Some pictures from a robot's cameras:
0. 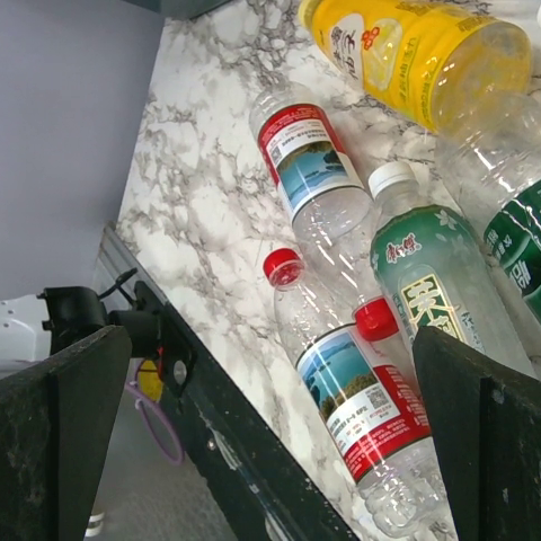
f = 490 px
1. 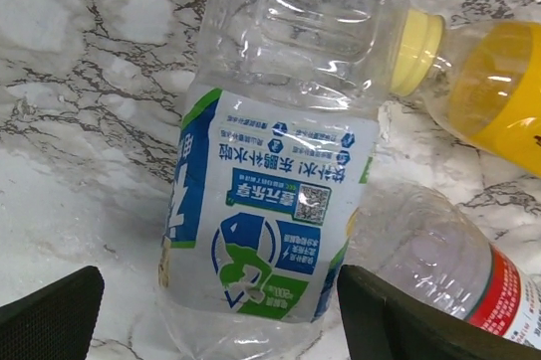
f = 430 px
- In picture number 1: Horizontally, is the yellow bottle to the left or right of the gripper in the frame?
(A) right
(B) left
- A
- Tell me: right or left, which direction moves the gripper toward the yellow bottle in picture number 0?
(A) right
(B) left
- A
